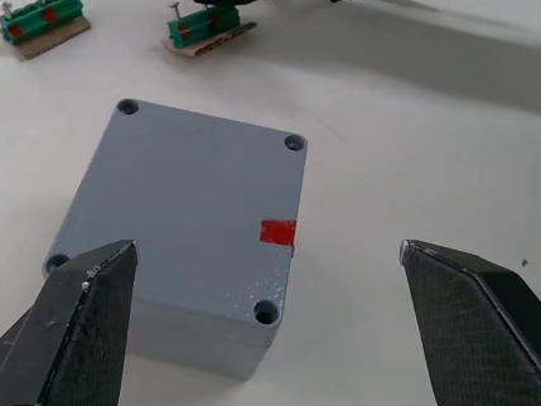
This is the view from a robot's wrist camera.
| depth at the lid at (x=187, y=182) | 16.4 centimetres |
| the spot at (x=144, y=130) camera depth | 17.3 centimetres |
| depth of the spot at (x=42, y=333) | 6.0 centimetres |
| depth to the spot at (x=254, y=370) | 17.3 centimetres |
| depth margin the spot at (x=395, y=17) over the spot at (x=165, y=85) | 6.8 centimetres |
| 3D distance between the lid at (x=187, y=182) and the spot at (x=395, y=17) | 23.0 centimetres |
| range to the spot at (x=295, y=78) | 28.3 centimetres |
